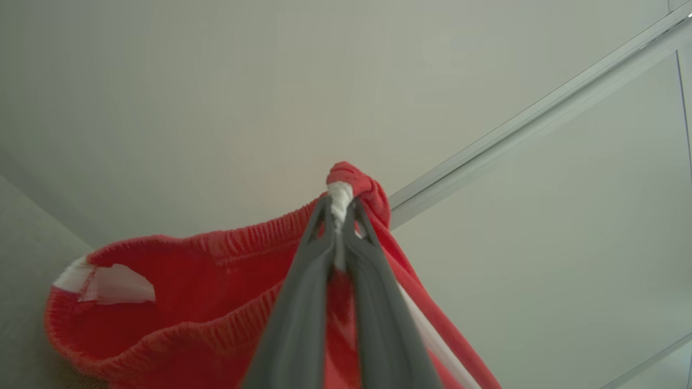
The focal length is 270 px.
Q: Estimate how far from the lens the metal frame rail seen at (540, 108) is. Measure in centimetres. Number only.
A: 51.1
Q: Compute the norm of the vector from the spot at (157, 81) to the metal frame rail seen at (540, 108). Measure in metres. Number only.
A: 0.686
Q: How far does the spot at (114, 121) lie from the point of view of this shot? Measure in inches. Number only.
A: 16.1
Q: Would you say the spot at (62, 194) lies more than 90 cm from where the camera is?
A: no
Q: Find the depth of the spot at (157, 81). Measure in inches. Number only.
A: 15.8
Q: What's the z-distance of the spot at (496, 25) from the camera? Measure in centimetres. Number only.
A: 44.7
